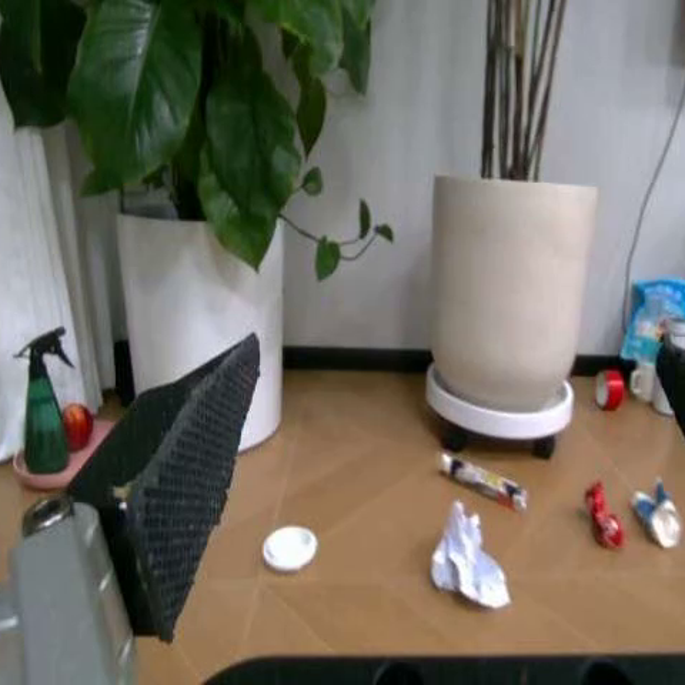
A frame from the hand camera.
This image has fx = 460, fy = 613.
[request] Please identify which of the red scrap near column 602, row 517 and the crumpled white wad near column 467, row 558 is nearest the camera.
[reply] crumpled white wad
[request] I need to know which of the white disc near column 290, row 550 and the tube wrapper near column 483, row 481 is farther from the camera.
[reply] tube wrapper
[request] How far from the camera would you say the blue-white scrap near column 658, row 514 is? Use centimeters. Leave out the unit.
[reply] 91.1
